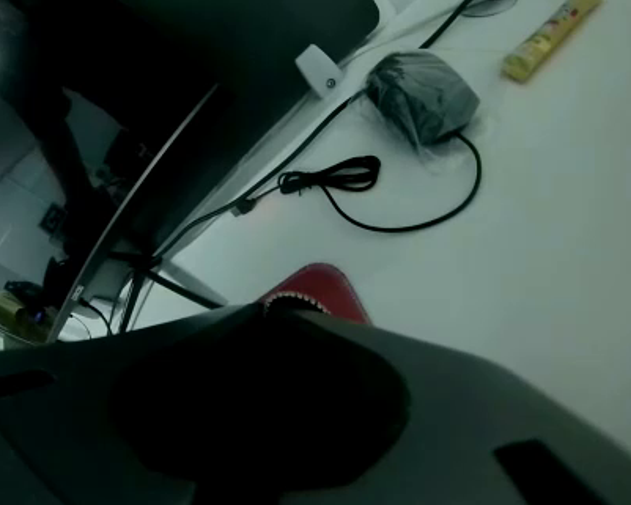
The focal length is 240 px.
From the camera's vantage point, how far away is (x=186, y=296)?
0.247 m

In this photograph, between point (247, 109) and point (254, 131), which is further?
point (254, 131)

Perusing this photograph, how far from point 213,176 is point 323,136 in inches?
6.52

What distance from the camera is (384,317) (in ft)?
0.460

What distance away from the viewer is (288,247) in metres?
0.202

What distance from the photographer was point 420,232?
0.144 metres

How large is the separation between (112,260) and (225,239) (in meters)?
0.206

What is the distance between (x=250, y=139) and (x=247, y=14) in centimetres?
14.9

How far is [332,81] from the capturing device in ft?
0.777

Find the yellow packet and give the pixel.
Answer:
[553,36]

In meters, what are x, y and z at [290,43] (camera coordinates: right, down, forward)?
(-0.019, -0.226, 0.195)

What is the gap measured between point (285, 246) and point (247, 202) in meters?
0.084

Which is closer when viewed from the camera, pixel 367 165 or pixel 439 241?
pixel 439 241

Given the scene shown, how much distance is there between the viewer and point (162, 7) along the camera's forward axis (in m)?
0.116

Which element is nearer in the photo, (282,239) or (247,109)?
(282,239)

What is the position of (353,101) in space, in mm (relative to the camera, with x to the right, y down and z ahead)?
(44, -149, 210)

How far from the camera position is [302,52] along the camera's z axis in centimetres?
20.7

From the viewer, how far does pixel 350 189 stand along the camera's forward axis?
18.3 cm
